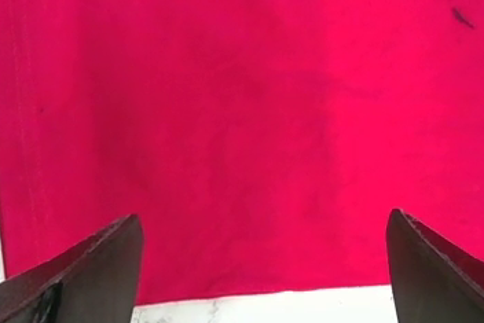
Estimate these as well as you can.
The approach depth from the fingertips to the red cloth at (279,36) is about 17.7 cm.
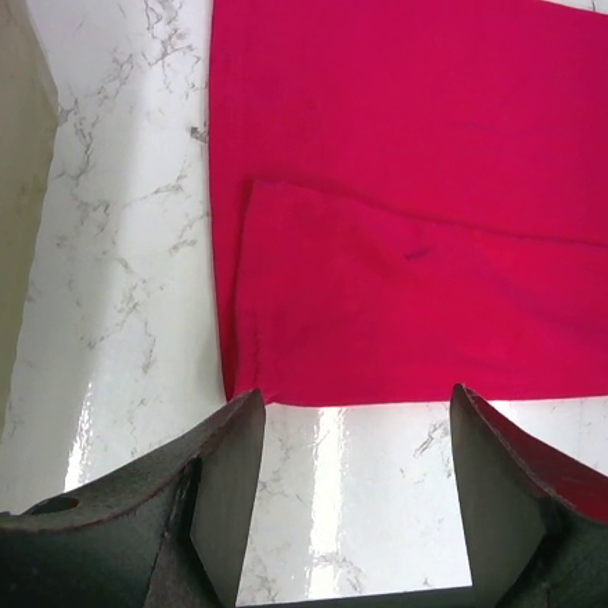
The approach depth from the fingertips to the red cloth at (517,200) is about 24.9 cm.
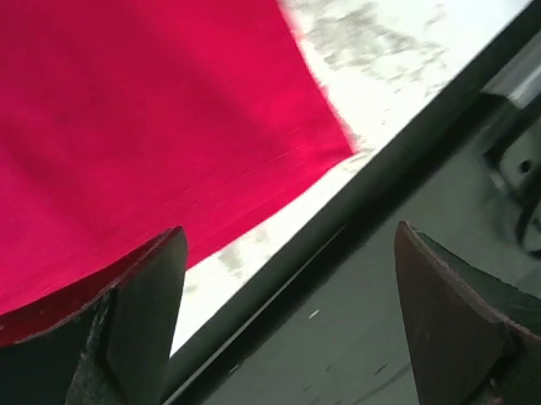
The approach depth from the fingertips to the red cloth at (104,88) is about 5.0 cm.
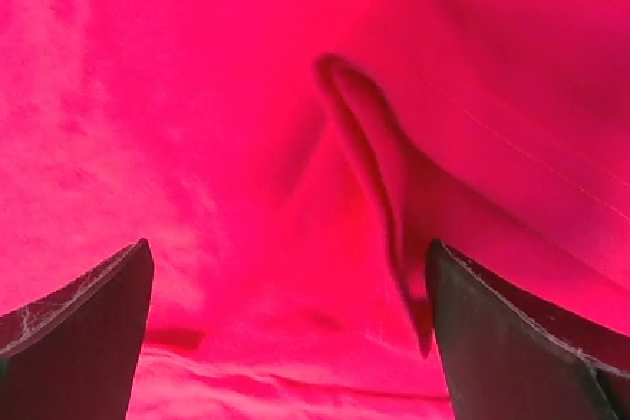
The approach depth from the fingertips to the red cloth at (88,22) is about 5.8 cm.
